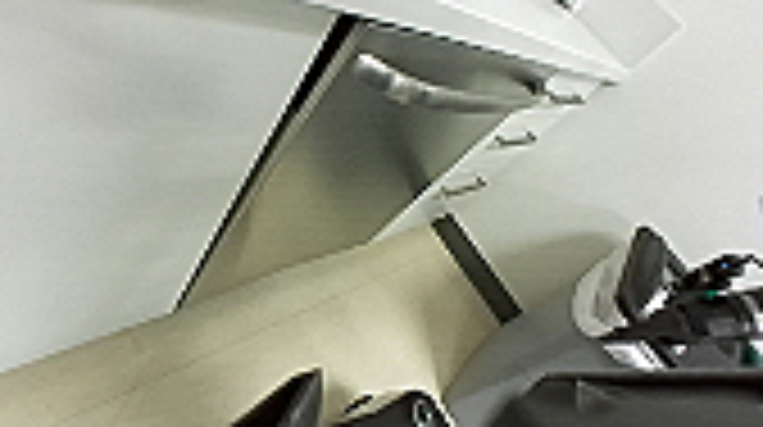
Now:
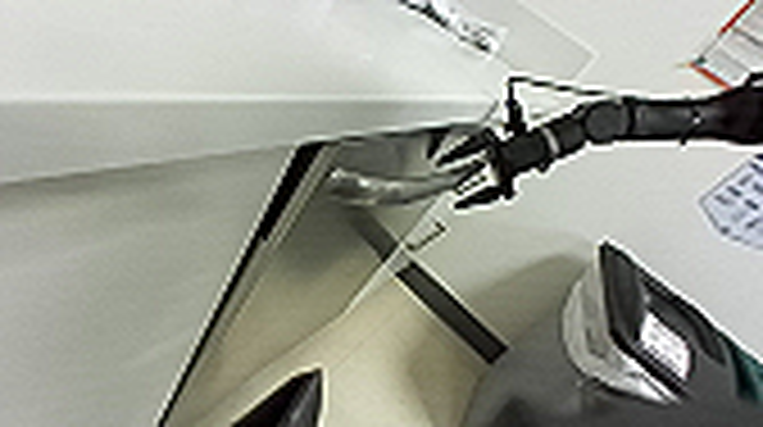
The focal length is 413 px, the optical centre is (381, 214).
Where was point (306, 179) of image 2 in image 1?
[338, 55]
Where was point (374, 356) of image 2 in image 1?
[392, 288]
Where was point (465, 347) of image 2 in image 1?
[482, 304]
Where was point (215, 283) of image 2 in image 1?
[250, 143]
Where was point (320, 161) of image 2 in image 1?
[350, 38]
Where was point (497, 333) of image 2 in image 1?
[515, 297]
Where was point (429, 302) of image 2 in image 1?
[456, 253]
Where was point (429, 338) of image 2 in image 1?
[448, 287]
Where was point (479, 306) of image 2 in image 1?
[503, 268]
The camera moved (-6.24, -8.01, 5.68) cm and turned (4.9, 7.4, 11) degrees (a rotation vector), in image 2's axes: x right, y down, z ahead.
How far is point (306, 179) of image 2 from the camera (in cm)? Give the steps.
In image 1: (338, 55)
Lens distortion: small
Without the rotation = (338, 55) rotated by (-4.9, -7.4, -11) degrees = (259, 107)
Shift in y = 107 - 179 = -72 px
Pixels from centre = 107 - 214 = -107 px
Depth = (focal length * move down - pixels from centre * move ahead) / shift = (413 * (-8.01) - (-107) * 5.68) / (-72) = (-3308.13 - (-607.76)) / (-72) = -2700.37 / (-72) = 37.5 cm
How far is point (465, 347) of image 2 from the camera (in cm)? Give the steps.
In image 1: (482, 304)
Lens distortion: small
Without the rotation = (482, 304) rotated by (-4.9, -7.4, -11) degrees = (447, 323)
Shift in y = 323 - 347 = -24 px
Pixels from centre = 323 - 214 = 109 px
Depth = (focal length * move down - pixels from centre * move ahead) / shift = (413 * (-8.01) - 109 * 5.68) / (-24) = (-3308.13 - 619.12) / (-24) = -3927.25 / (-24) = 163.6 cm
